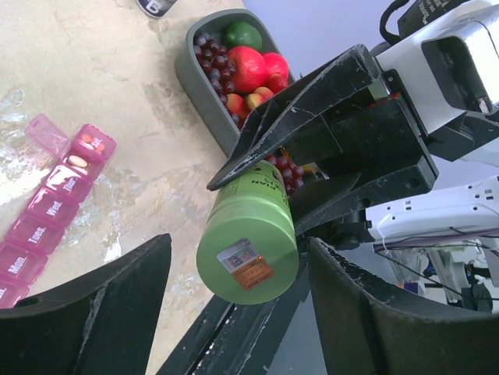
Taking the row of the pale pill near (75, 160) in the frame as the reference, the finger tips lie below it.
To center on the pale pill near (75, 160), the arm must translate left.
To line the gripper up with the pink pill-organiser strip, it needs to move 0.190 metres left.
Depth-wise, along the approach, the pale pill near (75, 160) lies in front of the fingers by 0.163 metres.
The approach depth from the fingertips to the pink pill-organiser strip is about 0.072 metres.
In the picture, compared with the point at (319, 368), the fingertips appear higher.
